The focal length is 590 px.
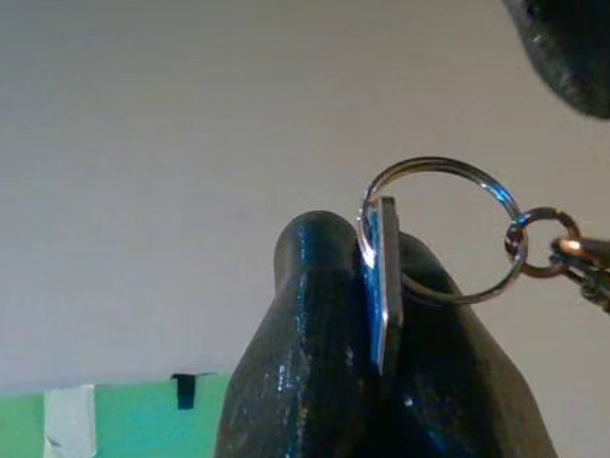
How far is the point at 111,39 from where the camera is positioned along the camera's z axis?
766 mm

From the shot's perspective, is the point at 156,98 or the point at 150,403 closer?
the point at 150,403

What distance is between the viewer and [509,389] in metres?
0.066

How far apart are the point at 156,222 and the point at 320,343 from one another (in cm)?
60.2

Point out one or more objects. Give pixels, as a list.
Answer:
- keys (453, 242)

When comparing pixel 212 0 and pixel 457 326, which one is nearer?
pixel 457 326

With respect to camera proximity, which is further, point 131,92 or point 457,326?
point 131,92

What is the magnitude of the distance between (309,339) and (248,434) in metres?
0.012

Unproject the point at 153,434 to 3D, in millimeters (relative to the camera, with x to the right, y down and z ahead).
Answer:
(-136, 184, 536)

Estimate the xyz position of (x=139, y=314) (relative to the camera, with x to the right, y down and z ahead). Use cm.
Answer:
(-16.4, 8.5, 58.6)

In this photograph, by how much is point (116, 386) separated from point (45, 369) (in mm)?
72

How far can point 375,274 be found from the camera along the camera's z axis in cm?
7.1

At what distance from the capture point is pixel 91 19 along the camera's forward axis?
0.776 metres

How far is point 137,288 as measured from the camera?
599mm

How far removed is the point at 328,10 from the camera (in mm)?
756

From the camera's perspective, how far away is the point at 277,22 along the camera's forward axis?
757 mm

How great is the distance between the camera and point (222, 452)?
0.206 ft
